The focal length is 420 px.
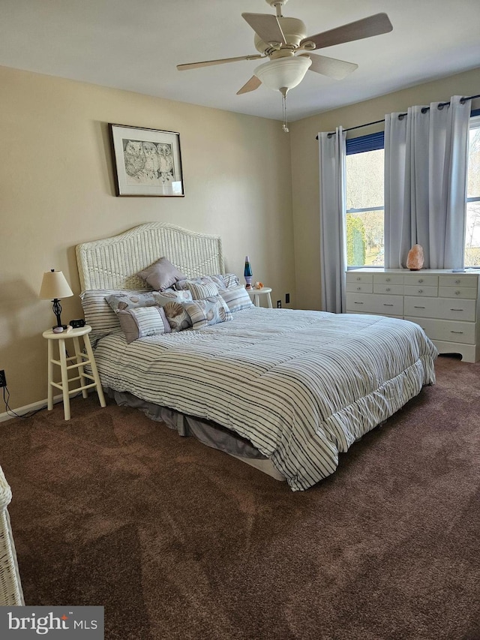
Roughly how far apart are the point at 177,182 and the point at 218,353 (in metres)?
2.30

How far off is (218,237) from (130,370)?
6.91 ft

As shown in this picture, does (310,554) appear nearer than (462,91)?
Yes

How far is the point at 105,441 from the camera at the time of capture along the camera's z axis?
281cm

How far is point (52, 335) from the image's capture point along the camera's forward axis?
3.14m

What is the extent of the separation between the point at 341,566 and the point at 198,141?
409cm

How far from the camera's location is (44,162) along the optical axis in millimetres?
3359

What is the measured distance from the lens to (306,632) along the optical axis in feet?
4.51

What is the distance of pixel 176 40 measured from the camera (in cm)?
283

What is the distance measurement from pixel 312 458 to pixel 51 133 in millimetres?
3187

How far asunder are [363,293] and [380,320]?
4.53 ft

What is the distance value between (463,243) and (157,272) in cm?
303

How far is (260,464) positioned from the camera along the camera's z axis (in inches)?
91.5

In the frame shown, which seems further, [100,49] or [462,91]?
[462,91]

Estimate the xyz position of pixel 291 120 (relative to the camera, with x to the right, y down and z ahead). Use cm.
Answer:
(65, -253, 527)

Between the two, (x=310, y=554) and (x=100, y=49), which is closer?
(x=310, y=554)

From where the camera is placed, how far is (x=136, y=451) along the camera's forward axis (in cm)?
265

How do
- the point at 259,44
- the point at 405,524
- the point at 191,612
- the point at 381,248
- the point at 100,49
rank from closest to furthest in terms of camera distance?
the point at 191,612 → the point at 405,524 → the point at 259,44 → the point at 100,49 → the point at 381,248

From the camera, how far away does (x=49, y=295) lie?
10.3 feet

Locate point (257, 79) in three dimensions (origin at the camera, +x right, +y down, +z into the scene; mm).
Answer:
(117, -1597, 2754)

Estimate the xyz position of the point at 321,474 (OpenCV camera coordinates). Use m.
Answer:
(0.42, 0.80, 2.14)

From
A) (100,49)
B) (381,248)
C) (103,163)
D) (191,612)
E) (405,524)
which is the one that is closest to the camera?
(191,612)

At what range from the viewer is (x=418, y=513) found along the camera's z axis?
6.31ft
